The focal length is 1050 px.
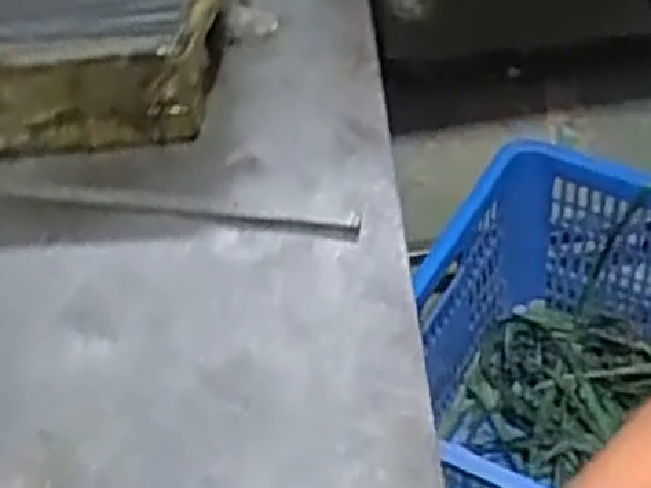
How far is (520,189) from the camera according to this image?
1.16 metres

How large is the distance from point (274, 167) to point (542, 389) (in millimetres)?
721

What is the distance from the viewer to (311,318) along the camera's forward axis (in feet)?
1.80

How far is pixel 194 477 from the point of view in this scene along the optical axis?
49.3 centimetres

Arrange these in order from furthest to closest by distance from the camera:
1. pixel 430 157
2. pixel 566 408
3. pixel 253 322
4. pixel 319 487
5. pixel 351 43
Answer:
pixel 430 157
pixel 566 408
pixel 351 43
pixel 253 322
pixel 319 487

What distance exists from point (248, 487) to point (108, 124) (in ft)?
0.81

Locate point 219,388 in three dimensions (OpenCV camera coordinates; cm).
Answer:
(-5.2, 7.0, 51.8)

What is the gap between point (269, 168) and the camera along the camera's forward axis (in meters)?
0.61

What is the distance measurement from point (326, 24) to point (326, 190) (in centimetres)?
14.0

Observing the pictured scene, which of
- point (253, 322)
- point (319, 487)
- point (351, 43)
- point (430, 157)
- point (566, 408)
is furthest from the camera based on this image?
point (430, 157)

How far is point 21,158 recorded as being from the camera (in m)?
0.63

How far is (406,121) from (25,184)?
1.04 m

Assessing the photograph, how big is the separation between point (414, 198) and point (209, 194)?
35.95 inches

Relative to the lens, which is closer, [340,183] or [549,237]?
[340,183]

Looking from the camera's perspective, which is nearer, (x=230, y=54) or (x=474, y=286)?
(x=230, y=54)

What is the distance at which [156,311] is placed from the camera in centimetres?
54.6

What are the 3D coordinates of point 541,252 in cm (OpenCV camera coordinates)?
(26.5, 1.0, 127.6)

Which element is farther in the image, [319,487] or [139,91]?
[139,91]

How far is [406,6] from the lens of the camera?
5.531ft

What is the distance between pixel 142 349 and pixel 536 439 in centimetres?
75.4

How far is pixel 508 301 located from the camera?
130.0 cm

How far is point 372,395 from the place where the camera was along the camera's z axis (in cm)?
52.0

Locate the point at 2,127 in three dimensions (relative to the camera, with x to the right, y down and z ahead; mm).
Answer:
(-187, -68, 615)
